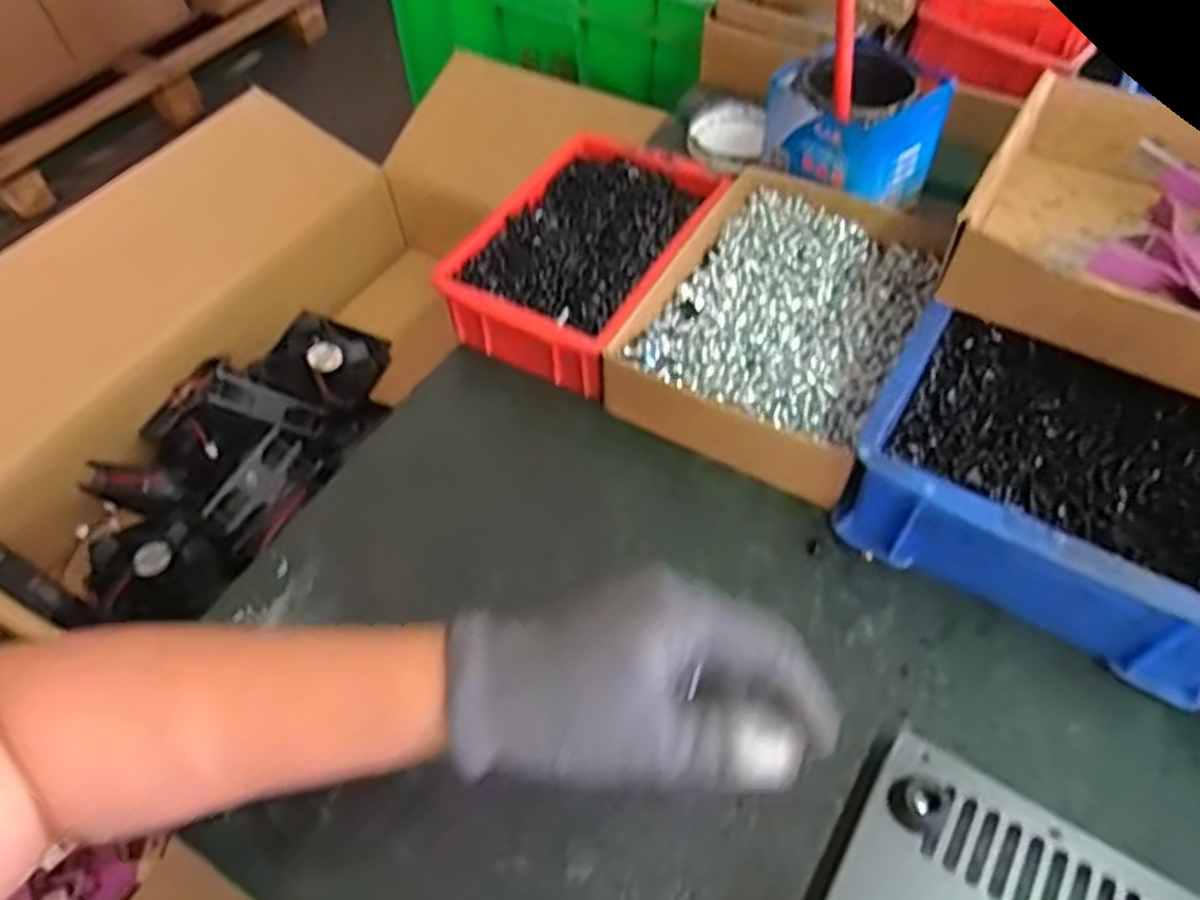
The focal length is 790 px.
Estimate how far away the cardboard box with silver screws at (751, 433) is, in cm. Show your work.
Endpoints: (933, 201), (805, 501)
Physical size ≈ 21.4 cm
Size in the image = sqrt((933 - 805)^2 + (501 - 201)^2) = 326 px
Depth = focal length * physical size / size in the image = 790 * 21.4 / 326 = 51.9 cm
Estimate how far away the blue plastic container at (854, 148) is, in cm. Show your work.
Endpoints: (769, 85), (938, 146)
Physical size ≈ 13.2 cm
Size in the image = sqrt((938 - 769)^2 + (146 - 85)^2) = 180 px
Depth = focal length * physical size / size in the image = 790 * 13.2 / 180 = 57.9 cm
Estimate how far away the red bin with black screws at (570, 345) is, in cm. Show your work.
Endpoints: (642, 148), (509, 364)
Physical size ≈ 18.0 cm
Size in the image = sqrt((642 - 509)^2 + (364 - 148)^2) = 254 px
Depth = focal length * physical size / size in the image = 790 * 18.0 / 254 = 56.0 cm
